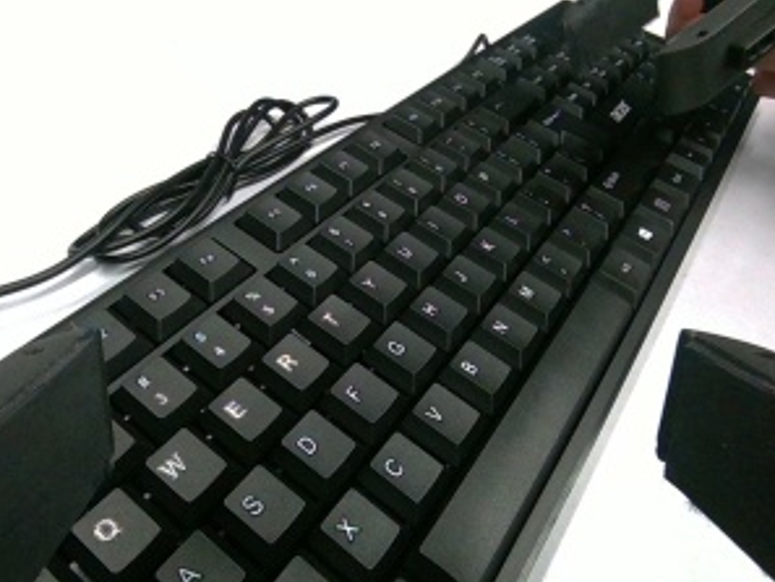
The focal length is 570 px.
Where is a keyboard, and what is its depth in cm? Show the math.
Position in the image: (369, 348)
Endpoints: (165, 250), (588, 448)
Span in pixels = √((588 - 165)² + (448 - 250)²) = 467 px
Actual span ≈ 13.1 cm
Distance from the camera = focal length · actual span / span in pixels = 570 · 13.1 / 467 = 16.0 cm
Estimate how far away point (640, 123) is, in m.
0.263
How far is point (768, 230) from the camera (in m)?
0.244
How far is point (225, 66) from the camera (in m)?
0.283
